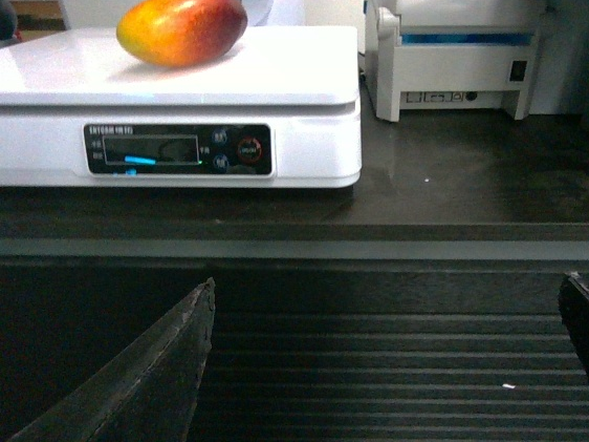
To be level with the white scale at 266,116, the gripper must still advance 20.7 cm.
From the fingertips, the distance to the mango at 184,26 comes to 29.1 cm.
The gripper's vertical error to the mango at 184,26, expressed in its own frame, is 2.4 cm up.
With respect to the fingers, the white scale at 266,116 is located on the left.
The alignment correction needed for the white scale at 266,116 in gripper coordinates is 6.5 cm left and 2.7 cm down.
